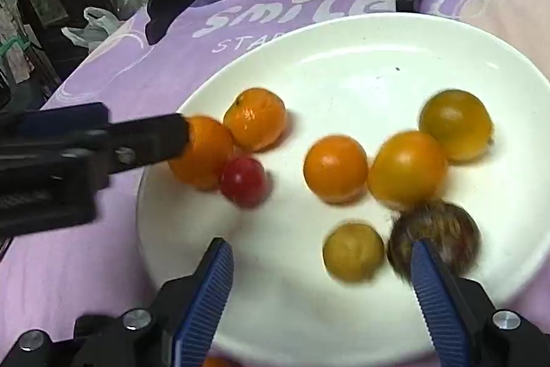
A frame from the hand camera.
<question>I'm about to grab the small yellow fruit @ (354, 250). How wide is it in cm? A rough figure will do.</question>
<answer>3</answer>
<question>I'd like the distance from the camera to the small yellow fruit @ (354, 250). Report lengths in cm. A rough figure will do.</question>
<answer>16</answer>
